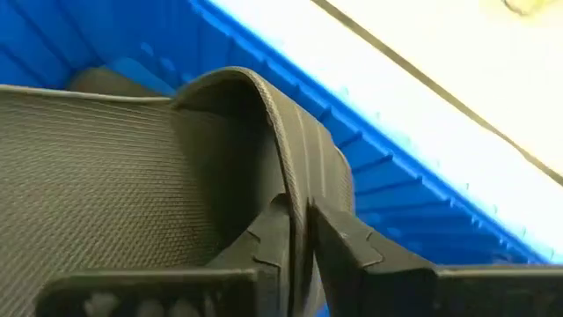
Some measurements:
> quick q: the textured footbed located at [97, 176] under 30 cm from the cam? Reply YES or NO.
YES
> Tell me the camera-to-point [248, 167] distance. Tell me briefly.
Estimated at 16 cm.
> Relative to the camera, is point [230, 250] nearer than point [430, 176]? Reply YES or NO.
YES
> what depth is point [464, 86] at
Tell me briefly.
47 cm, roughly.
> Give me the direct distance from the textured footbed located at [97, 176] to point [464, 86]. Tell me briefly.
approx 53 cm
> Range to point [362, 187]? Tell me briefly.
32 cm or so.
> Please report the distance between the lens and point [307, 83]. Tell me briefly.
Point [307, 83] sits about 24 cm away.
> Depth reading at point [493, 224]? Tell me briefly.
Looks like 25 cm.
